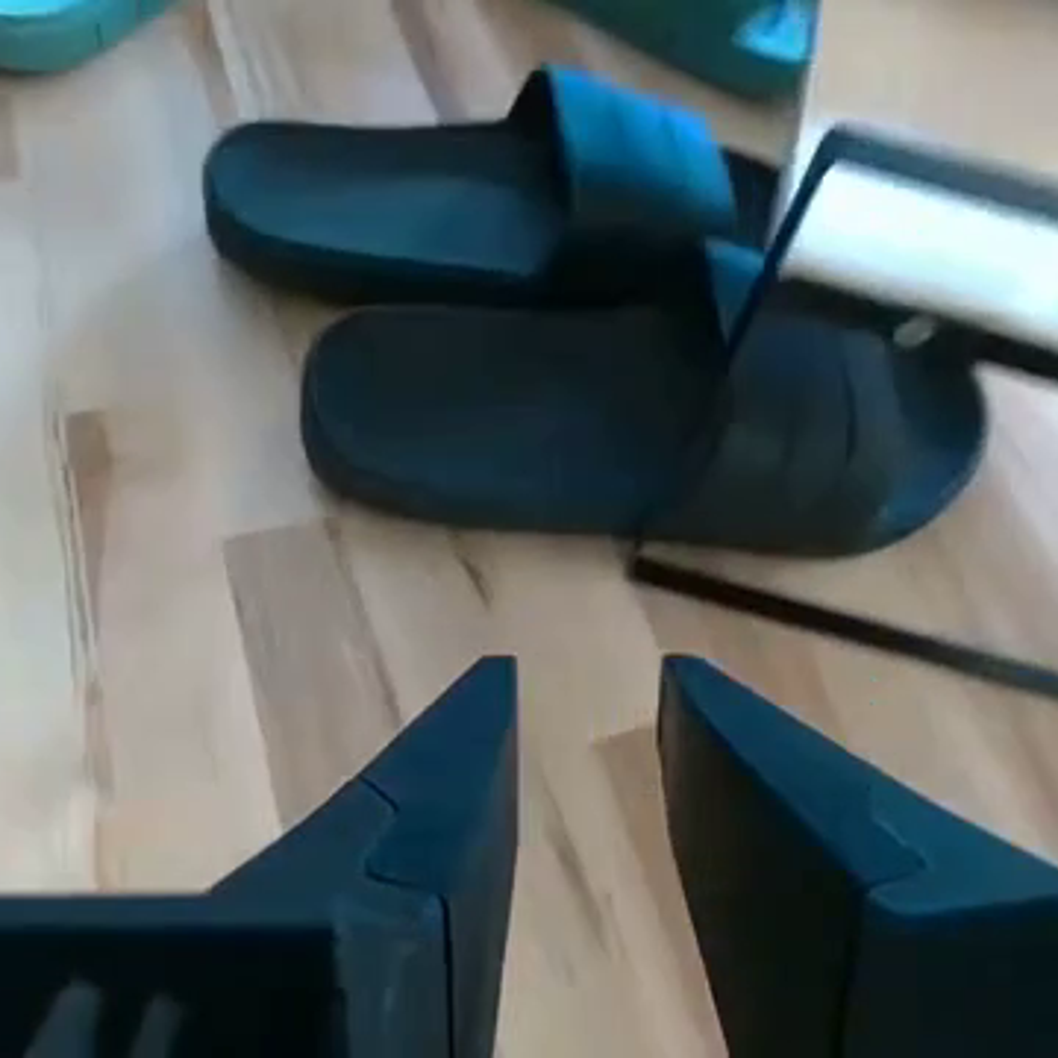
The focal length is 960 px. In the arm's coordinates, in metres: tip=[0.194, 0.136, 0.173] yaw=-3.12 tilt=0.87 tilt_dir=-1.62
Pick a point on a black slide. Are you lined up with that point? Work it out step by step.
Black slide: at (556, 421)
Spot straight below the gripper: (492, 917)
Error right in the image ≈ 0.019 m
Error up in the image ≈ 0.164 m
Image right, in the arm's axes = (cos(yaw), sin(yaw)) = (cos(-3.12), sin(-3.12)) = (-1.000, -0.022)
Image up, in the arm's axes = (-sin(yaw), cos(yaw)) = (0.022, -1.000)
Move = error right × image right + error up × image up = 0.019 × (-1.000, -0.022) + 0.164 × (0.022, -1.000) = (-0.015, -0.164) m
Target = tip + move = (0.194, 0.136) + (-0.015, -0.164) = (0.179, -0.028) m
Distance to move = √((-0.015)² + (-0.164)²) = 0.165 m
Lined up (within 0.02 m)? 0.165 ≥ 0.02, so no
